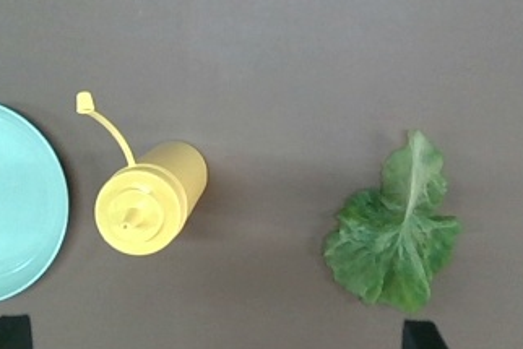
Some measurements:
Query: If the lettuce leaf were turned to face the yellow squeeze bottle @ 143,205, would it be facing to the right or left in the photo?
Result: left
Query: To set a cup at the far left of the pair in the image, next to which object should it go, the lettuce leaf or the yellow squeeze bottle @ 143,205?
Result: the yellow squeeze bottle
